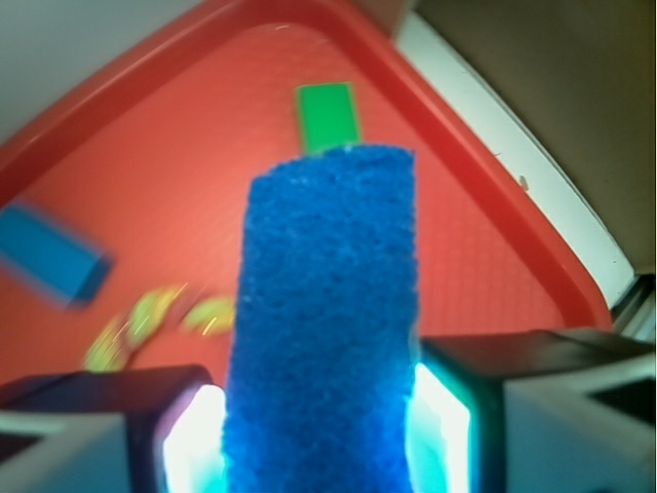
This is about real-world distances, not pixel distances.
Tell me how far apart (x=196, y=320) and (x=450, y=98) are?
0.620ft

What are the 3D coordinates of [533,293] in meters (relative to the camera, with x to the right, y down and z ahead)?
(0.123, 0.023, 0.183)

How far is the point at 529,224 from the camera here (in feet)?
0.559

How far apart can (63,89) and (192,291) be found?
0.125 metres

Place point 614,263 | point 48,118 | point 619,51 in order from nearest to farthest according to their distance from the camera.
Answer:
point 619,51 → point 48,118 → point 614,263

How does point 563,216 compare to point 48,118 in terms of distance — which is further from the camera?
point 563,216

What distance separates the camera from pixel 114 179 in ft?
0.573

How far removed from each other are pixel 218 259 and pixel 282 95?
3.81 inches

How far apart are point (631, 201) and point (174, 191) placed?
0.829 feet

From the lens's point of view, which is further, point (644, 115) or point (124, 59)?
point (124, 59)

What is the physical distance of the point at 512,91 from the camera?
0.191 meters

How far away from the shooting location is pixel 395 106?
7.33 inches

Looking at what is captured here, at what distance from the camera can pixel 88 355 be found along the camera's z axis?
6.11 inches

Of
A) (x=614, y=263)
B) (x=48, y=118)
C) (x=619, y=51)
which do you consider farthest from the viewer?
(x=614, y=263)

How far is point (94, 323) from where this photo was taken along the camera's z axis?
16.6cm

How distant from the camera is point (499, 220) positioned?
0.593ft

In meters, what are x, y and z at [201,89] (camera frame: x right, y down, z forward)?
(-0.061, -0.089, 0.183)

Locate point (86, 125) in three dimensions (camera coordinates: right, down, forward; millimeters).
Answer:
(-120, -67, 172)

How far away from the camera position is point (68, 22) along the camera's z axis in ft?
0.464

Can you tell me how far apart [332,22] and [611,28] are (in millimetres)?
135

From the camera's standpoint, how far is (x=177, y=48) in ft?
0.572

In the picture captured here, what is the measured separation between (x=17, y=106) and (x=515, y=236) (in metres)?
0.268

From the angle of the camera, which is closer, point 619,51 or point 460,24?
point 619,51
